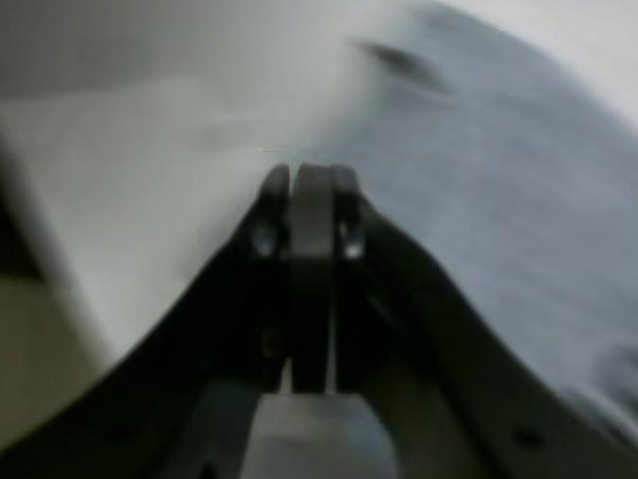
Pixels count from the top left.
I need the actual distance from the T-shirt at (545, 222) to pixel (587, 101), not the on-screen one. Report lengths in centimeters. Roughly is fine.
6cm
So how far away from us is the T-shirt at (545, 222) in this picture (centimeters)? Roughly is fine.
24cm
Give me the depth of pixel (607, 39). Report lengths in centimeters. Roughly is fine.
24cm
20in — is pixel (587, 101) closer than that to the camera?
Yes
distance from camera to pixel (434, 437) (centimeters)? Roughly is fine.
7cm
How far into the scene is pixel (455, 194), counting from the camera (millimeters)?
254mm
